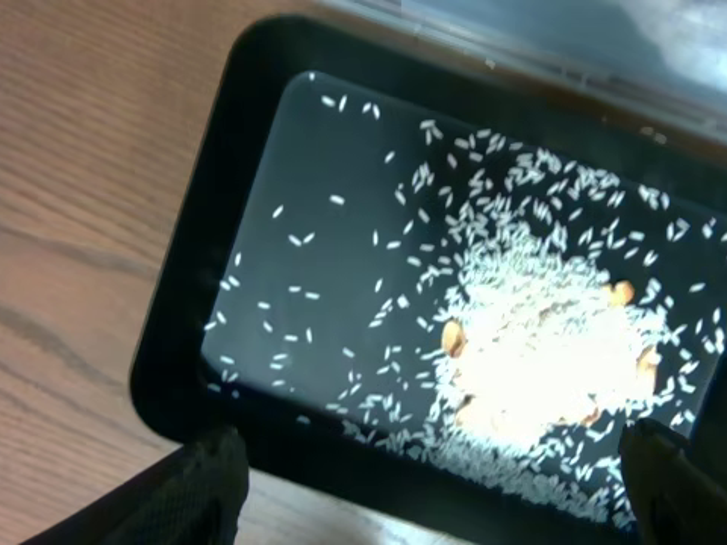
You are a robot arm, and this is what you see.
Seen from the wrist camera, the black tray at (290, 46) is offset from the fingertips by 6 cm left.
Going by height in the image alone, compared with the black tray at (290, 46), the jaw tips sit lower.
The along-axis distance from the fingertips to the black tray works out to 17 cm.
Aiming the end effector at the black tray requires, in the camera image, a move up.
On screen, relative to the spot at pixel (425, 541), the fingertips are higher.
